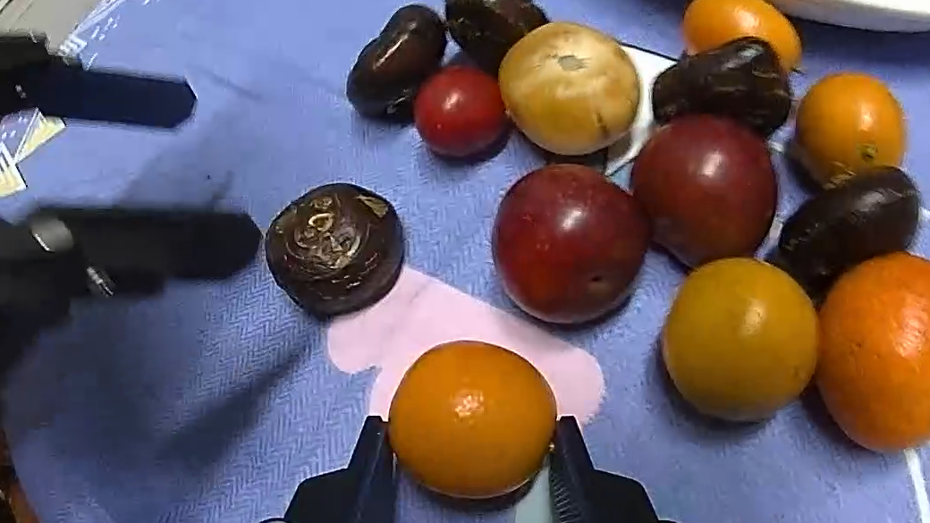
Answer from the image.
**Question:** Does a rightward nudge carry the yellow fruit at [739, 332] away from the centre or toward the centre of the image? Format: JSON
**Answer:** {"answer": "away from the centre"}

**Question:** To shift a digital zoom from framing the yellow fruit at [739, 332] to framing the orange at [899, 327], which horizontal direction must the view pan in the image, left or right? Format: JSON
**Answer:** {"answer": "right"}

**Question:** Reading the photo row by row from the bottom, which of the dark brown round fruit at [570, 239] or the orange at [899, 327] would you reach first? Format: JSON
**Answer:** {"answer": "the orange"}

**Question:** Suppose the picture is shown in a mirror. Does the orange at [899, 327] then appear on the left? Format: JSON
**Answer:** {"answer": "yes"}

